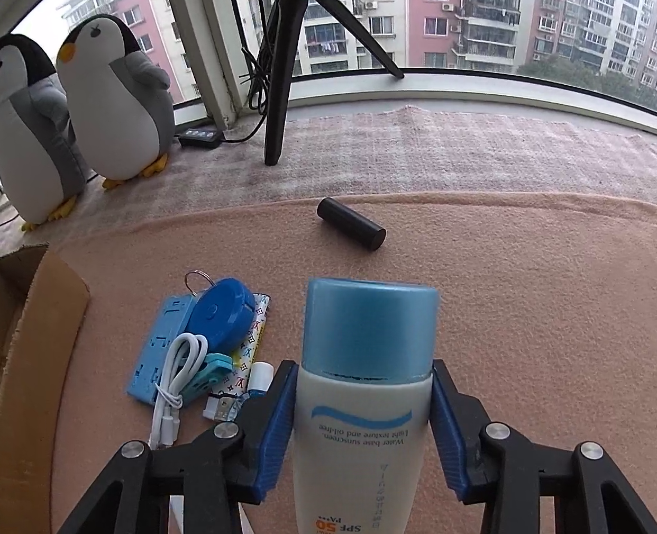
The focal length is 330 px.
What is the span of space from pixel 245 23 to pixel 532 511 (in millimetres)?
446

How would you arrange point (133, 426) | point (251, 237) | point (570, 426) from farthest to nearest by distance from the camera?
1. point (251, 237)
2. point (133, 426)
3. point (570, 426)

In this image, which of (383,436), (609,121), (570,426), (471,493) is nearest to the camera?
(471,493)

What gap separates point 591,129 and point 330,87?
34.0 centimetres

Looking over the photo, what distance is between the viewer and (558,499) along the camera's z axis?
0.172ft

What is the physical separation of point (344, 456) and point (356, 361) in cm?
3.0

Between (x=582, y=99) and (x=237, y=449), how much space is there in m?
0.523

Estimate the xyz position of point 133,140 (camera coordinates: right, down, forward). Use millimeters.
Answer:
(-218, -140, 294)

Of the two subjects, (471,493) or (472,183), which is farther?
(472,183)

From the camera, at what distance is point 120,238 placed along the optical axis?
10.81 inches

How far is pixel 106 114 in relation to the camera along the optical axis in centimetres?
26.1

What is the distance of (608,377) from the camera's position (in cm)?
13.6

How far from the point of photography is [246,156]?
31.2 cm

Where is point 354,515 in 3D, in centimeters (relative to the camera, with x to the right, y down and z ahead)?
(0.6, 7.9, 8.2)

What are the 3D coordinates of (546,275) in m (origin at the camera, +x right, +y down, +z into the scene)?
(0.146, 0.005, 0.185)

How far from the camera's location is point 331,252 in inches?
8.75

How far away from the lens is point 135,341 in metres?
0.205

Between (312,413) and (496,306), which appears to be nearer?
(312,413)

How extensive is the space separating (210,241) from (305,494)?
20.4cm

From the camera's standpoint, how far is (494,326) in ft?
0.565

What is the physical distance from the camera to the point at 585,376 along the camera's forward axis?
0.462 ft

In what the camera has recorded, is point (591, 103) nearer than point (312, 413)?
No

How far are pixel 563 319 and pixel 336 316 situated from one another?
0.534 feet
